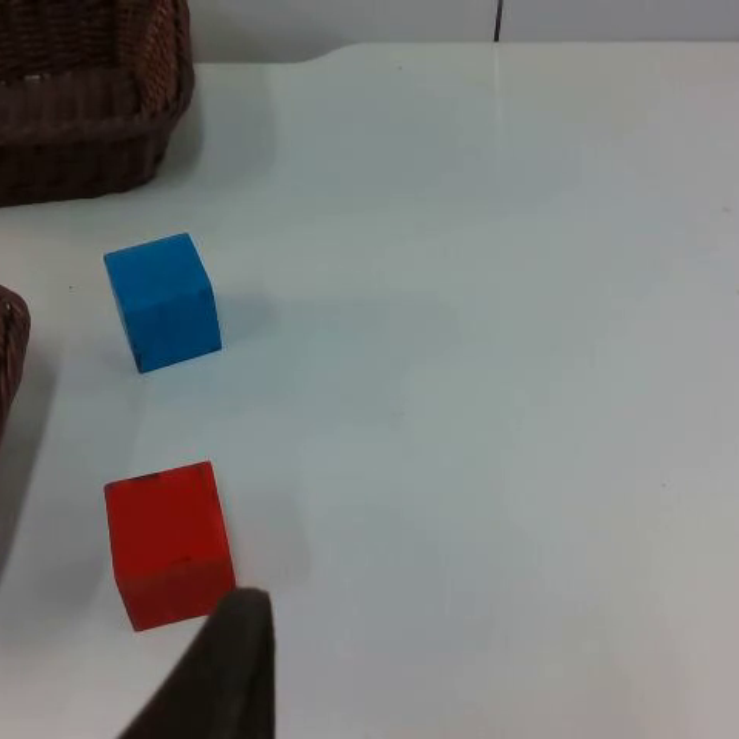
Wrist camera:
| the blue cube at x=160, y=300 width, estimated (centimetres) | 4.9 |
| closer to viewer the red cube at x=171, y=541 vs the blue cube at x=160, y=300 | red cube |
